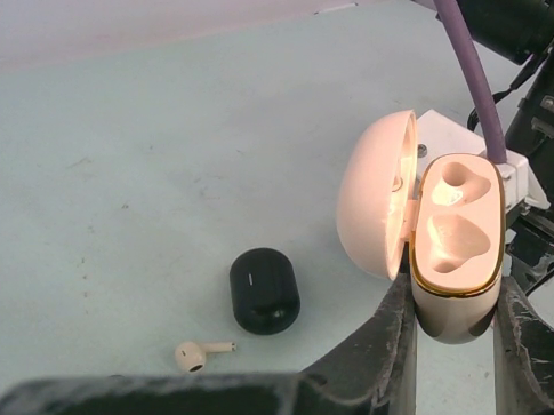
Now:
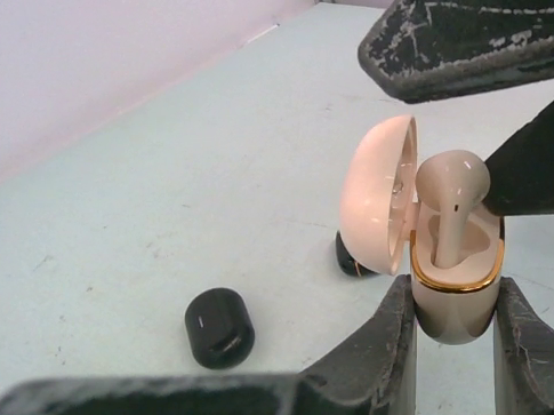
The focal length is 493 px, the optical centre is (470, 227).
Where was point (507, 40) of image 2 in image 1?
moved
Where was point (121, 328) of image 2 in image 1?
[154, 258]
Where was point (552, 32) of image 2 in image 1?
moved
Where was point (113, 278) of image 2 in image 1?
[153, 203]
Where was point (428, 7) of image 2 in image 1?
moved
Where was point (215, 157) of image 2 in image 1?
[277, 112]
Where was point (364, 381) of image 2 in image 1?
on the gripper
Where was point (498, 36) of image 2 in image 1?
moved
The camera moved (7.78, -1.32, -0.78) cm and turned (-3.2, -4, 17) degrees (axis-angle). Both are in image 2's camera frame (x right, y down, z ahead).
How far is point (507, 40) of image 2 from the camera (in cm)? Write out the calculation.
In image 1: it moved, so can't triangulate
Estimated depth ≈ 6.7 cm
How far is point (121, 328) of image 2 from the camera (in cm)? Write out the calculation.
In image 1: (154, 258)
Lens distortion: small
Corrected for the turn = (154, 258) rotated by (3.2, 4, -17) degrees = (220, 312)
Shift in x = 220 − 121 = 99 px
Pixels from centre = 220 − 470 = -250 px
Depth = (focal length × move right − pixels from centre × move ahead) / shift = (493 × 7.78 − (-250) × (-0.78)) / 99 = (3835.54 − 195) / 99 = 3640.54 / 99 = 36.8 cm
